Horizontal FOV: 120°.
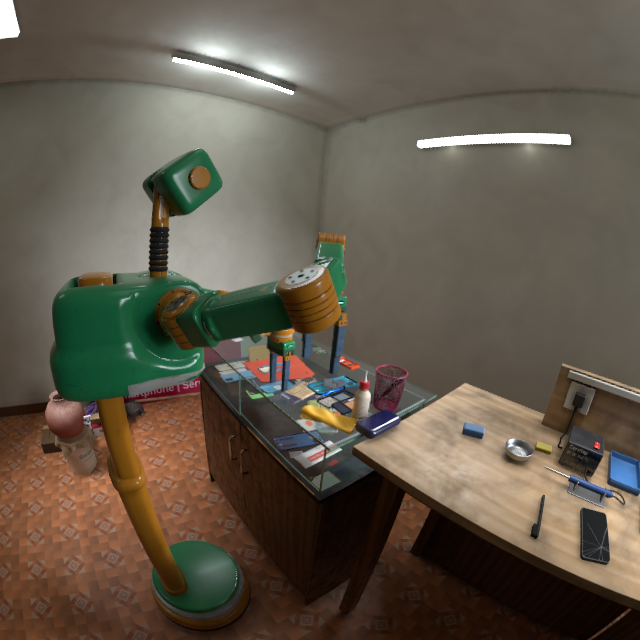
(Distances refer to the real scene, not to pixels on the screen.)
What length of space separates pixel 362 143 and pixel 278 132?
81.6cm

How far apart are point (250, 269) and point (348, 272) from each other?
3.037ft

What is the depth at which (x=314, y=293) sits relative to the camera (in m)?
0.362

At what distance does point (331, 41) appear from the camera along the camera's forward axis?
1300mm

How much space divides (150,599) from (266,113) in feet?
11.656

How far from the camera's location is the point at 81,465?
1307 mm

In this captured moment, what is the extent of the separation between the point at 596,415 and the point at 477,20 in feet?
5.899

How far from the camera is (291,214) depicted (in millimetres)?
2899

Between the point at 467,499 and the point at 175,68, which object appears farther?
the point at 175,68

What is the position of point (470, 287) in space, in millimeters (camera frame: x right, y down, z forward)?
(1051, -227, 1944)

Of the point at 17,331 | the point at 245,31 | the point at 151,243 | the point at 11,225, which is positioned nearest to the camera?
the point at 151,243

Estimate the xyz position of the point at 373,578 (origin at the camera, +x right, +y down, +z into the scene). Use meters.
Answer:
(0.247, 1.193, 1.036)

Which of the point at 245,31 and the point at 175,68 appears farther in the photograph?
the point at 175,68

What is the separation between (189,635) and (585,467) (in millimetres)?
1450

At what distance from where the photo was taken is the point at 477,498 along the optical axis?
0.479m

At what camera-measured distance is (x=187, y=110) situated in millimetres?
1961

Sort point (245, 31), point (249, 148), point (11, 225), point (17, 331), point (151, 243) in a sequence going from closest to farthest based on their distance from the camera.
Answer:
1. point (151, 243)
2. point (245, 31)
3. point (11, 225)
4. point (17, 331)
5. point (249, 148)

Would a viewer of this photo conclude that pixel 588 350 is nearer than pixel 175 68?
Yes

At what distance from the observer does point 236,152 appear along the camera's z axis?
236.1 centimetres

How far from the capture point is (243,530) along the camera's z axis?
4.157 feet

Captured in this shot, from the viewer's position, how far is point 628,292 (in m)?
1.092

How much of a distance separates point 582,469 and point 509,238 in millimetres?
1604

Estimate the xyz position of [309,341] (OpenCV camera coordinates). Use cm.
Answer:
(-2.2, 4.6, 64.7)
